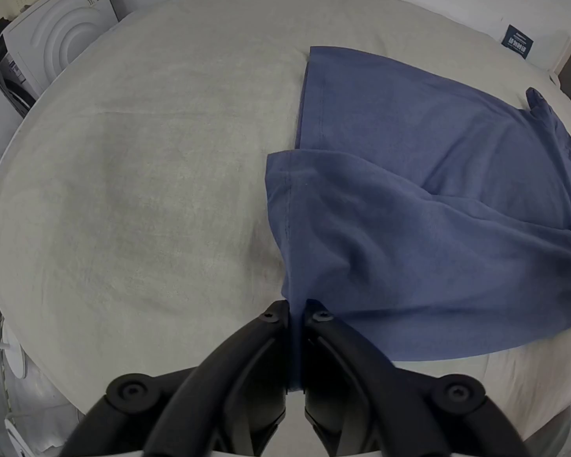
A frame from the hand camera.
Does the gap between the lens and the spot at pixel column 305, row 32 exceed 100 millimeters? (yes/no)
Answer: Yes.
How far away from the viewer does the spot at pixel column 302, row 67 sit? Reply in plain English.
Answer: It's 224 millimeters away.
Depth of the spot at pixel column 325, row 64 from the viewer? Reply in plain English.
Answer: The spot at pixel column 325, row 64 sits about 221 millimeters away.
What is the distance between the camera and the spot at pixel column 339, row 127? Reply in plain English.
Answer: It's roughly 185 millimeters from the lens.
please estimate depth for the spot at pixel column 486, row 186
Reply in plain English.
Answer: Depth: 156 millimeters.
